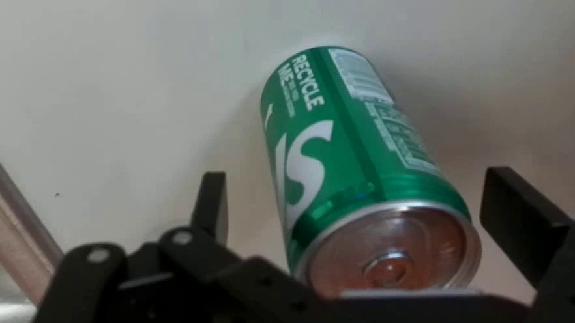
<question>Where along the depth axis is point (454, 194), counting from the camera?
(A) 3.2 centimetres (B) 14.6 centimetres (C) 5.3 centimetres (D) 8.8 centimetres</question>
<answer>B</answer>
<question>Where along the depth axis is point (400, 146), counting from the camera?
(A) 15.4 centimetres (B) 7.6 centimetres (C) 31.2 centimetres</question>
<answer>A</answer>
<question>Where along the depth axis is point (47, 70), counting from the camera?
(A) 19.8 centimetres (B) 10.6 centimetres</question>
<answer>A</answer>
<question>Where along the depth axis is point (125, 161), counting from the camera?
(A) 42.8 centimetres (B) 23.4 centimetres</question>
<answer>B</answer>
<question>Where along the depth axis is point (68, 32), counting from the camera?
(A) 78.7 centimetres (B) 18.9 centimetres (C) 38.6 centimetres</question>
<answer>B</answer>
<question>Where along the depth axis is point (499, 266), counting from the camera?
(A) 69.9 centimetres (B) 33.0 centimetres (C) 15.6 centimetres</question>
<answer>B</answer>
